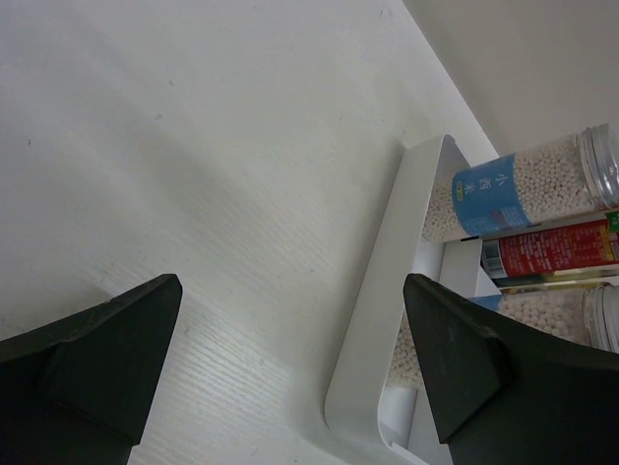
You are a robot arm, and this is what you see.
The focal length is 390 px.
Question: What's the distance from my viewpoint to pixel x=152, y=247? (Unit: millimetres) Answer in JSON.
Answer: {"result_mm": 184}

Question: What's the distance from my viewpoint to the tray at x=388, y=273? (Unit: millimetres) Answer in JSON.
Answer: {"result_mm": 270}

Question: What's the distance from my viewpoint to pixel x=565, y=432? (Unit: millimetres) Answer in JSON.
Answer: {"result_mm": 60}

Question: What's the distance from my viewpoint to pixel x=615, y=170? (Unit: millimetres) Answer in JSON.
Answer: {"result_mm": 254}

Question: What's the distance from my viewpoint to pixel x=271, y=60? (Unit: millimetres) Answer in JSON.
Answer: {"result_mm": 274}

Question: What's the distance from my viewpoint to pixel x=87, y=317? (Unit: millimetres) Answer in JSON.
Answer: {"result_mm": 97}

